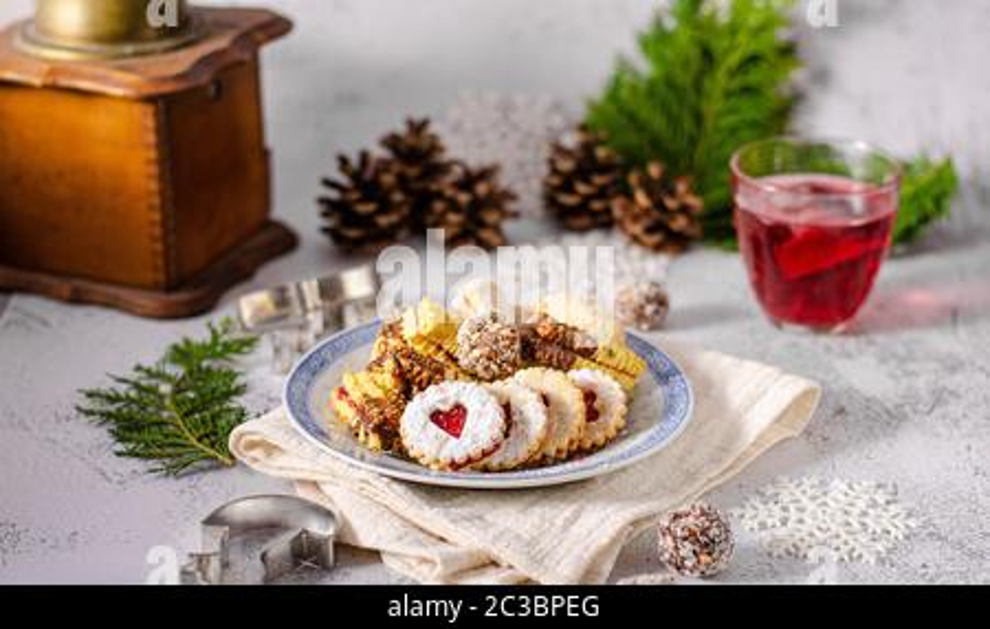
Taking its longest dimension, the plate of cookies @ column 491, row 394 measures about 19 cm.
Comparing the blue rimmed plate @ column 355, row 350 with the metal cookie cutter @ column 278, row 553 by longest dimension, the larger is the blue rimmed plate.
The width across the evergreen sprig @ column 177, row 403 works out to 9 cm.
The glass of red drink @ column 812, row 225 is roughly 9 cm across.
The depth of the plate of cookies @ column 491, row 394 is 105 cm.
